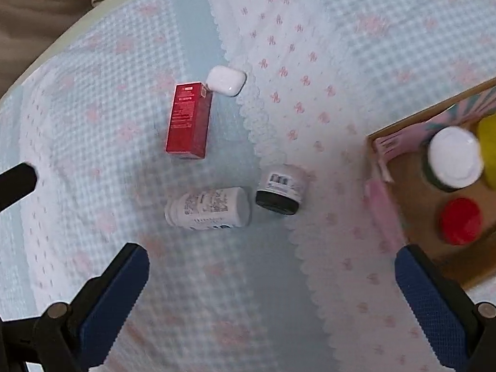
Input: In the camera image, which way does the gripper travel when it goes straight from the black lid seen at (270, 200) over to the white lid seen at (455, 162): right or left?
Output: right
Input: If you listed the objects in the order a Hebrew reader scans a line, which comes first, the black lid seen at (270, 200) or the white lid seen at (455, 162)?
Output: the white lid
